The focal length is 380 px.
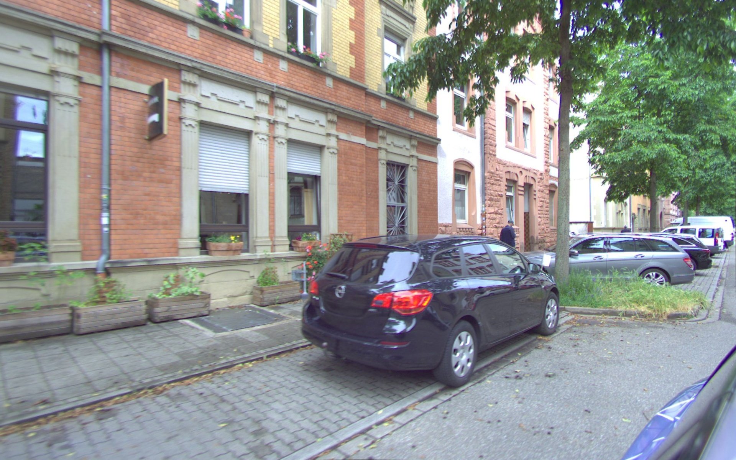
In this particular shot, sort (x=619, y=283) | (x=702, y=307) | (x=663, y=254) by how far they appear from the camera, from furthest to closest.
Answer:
1. (x=663, y=254)
2. (x=619, y=283)
3. (x=702, y=307)

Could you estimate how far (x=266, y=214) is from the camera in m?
7.88

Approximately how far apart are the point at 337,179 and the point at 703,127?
16.9m

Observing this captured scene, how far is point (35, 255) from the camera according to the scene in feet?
18.1

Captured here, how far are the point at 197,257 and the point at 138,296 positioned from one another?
1093 millimetres

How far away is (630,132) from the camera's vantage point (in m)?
16.7

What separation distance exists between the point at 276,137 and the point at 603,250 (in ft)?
27.9

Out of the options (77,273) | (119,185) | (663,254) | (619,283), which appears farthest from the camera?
(663,254)

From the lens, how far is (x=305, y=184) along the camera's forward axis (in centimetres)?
993

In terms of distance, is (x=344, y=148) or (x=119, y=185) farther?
(x=344, y=148)

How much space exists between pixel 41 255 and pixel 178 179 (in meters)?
2.21

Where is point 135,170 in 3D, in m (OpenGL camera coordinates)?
(-3.70, 0.86, -6.18)

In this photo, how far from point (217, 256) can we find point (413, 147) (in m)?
6.96

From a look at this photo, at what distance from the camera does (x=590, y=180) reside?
28.4 m

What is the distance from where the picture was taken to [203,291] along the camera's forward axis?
676cm

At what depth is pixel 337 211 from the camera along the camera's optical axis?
30.5 ft

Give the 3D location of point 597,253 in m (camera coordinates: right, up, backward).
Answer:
(5.87, -0.68, -9.55)

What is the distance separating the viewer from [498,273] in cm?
458

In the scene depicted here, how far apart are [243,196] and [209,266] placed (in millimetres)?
1700

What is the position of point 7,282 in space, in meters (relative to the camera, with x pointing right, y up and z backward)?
(-4.83, -0.74, -5.16)

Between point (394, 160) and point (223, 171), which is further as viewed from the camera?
point (394, 160)

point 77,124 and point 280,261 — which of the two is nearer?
point 77,124

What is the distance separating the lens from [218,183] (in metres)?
7.40
